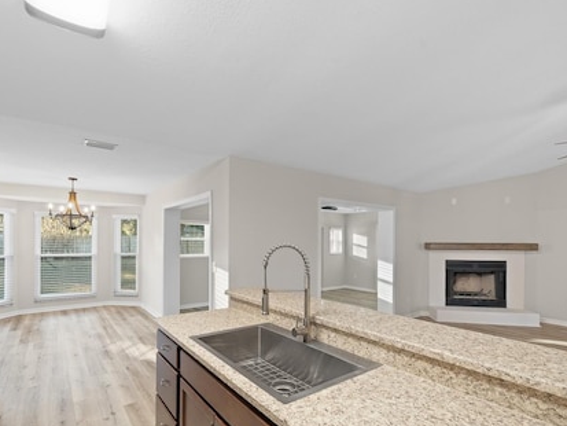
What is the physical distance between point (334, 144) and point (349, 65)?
131 centimetres

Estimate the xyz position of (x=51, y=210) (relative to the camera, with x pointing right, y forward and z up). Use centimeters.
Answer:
(-428, 534, 2)

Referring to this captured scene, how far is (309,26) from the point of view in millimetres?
1825

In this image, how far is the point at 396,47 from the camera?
2.11 m

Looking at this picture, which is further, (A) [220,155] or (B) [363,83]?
(A) [220,155]

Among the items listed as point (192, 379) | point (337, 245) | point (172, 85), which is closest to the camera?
point (192, 379)

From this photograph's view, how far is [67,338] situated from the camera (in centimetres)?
398

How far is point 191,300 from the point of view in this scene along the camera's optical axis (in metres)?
6.19

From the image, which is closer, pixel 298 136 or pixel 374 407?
pixel 374 407

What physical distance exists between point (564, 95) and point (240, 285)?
370cm

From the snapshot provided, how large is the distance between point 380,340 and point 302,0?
167 centimetres

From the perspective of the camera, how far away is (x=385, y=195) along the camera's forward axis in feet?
18.6

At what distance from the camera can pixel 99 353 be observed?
350cm

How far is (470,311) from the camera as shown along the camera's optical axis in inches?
227

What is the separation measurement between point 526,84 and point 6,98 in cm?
409

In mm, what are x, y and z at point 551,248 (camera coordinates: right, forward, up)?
(4715, 5828, -676)

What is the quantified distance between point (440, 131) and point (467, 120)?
263 millimetres

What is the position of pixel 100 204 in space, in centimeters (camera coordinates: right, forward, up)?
(-350, 561, 14)

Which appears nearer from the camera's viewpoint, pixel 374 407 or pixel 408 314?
pixel 374 407

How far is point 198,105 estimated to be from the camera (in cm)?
242

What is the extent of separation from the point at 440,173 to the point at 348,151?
236 cm

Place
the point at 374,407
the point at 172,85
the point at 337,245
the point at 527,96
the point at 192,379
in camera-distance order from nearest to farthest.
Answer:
the point at 374,407 < the point at 192,379 < the point at 172,85 < the point at 527,96 < the point at 337,245

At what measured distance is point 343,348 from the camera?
4.85ft
